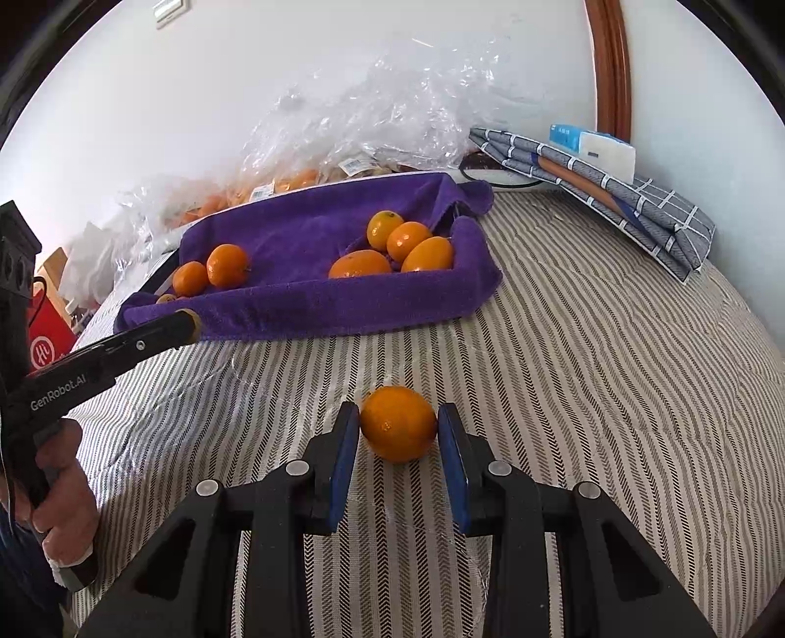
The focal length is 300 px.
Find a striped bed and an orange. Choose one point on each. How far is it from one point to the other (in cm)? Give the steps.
Striped bed: at (589, 353), depth ~ 15.5 cm
Orange: at (399, 422), depth ~ 11.5 cm
Offset in the image plane ~ 11.7 cm
Depth offset = 15.5 - 11.5 = 4.0 cm
Distance = sqrt(offset in the image plane**2 + depth offset**2) = sqrt(11.7**2 + 4.0**2) = 12.4 cm
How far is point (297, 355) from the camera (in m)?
0.187
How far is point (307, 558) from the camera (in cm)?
9.9
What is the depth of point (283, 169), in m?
0.419
